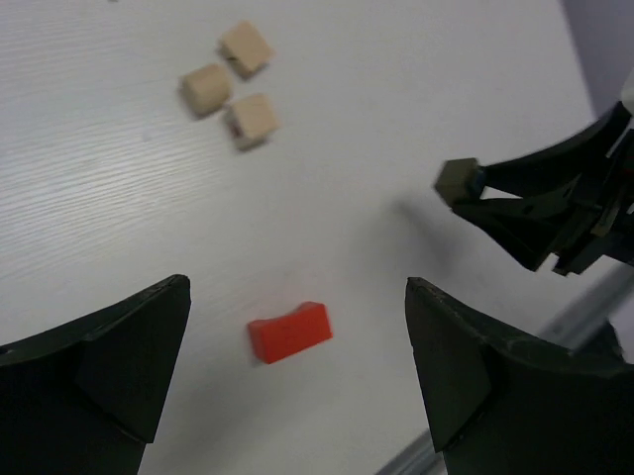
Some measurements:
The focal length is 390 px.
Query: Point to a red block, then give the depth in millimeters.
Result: [293, 333], 302 millimeters
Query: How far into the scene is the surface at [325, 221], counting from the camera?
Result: 354 millimeters.
